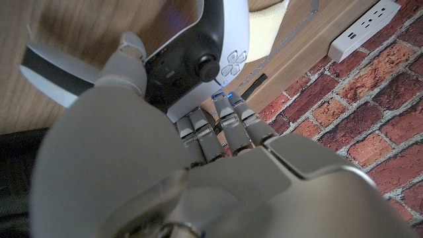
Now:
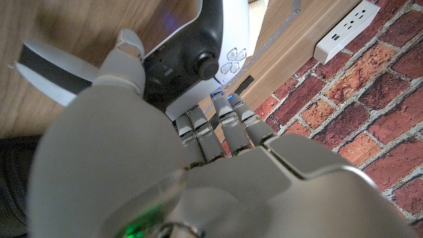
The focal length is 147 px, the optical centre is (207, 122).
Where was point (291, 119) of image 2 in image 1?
[301, 117]
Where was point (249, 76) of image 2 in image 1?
[263, 74]
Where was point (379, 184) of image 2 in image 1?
[388, 184]
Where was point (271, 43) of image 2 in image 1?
[287, 43]
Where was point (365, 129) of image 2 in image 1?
[378, 129]
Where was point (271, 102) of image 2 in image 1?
[282, 100]
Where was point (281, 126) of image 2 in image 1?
[292, 123]
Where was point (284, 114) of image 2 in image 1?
[295, 111]
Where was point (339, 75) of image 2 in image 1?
[353, 74]
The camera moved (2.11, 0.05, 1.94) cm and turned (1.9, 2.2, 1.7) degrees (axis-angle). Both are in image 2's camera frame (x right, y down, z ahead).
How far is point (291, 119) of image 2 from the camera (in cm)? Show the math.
In image 1: (301, 117)
Lens distortion: small
Corrected for the turn = (301, 117) rotated by (-1.9, -2.2, -1.7) degrees = (293, 119)
Disparity in x = 293 − 291 = 2 px, too small to triangulate
Estimated depth ≈ 52.8 cm
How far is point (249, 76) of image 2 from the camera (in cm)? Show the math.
In image 1: (263, 74)
Lens distortion: small
Corrected for the turn = (263, 74) rotated by (-1.9, -2.2, -1.7) degrees = (255, 78)
Disparity in x = 255 − 249 = 6 px, too small to triangulate
Estimated depth ≈ 36.1 cm
